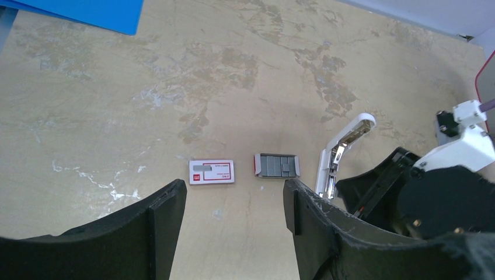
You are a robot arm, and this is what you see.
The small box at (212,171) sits 245 mm from the gripper's fingertips.
